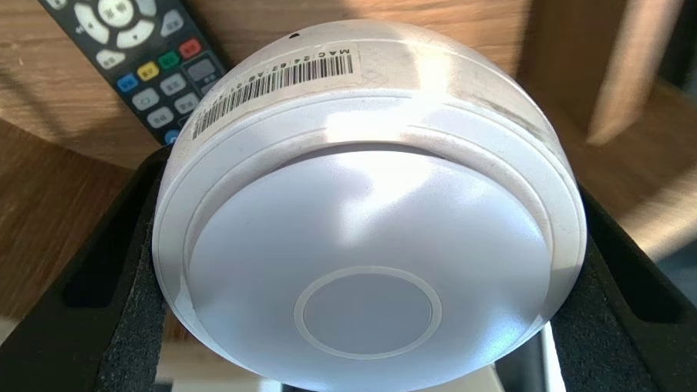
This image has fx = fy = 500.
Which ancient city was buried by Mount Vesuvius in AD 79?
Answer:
Pompeii was buried when Mount Vesuvius erupted in AD 79.
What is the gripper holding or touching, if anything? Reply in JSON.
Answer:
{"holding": "rounded white device"}
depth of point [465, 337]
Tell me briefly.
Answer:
From the lens, point [465, 337] is about 97 mm away.
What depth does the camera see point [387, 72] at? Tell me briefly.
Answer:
Relative to the camera, point [387, 72] sits at a depth of 76 mm.
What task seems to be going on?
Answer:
The gripper seems to be picking up or moving a rounded white device.
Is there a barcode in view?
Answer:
Yes, there is a barcode on a label near the top of the white device.
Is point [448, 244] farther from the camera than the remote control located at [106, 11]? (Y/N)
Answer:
N.
